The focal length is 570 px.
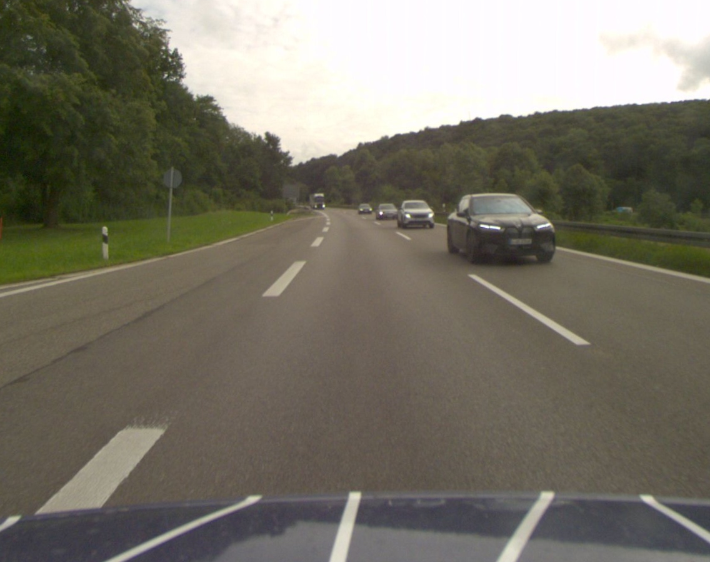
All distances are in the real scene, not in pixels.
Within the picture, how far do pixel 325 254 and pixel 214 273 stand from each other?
5259 millimetres

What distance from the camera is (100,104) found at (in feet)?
89.3

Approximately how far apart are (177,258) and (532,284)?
1173cm

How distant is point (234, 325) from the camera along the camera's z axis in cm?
817

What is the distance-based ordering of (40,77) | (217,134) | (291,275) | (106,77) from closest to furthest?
(291,275), (40,77), (106,77), (217,134)

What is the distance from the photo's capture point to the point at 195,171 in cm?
5846

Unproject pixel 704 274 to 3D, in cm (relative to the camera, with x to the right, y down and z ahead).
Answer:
(662, -15, 1084)

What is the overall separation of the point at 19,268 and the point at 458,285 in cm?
1170

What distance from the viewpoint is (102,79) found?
28.2m

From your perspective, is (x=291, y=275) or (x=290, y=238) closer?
(x=291, y=275)

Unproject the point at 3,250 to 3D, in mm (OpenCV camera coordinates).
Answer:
(-13156, -1204, 21369)

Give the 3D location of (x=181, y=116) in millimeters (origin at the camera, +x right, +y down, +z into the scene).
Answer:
(-16457, -15633, 52459)

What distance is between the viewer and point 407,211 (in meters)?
35.2

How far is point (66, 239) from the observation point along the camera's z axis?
2633 cm

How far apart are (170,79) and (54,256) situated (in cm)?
3548

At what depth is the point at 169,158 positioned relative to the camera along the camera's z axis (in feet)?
142

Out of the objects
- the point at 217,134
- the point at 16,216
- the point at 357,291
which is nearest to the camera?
the point at 357,291

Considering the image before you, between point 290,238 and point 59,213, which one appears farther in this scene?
point 59,213

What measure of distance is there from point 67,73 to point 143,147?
4.87 meters

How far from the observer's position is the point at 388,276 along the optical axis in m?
12.9

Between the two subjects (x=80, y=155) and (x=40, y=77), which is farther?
(x=80, y=155)

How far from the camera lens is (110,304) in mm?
10048

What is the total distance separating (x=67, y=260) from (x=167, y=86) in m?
31.2
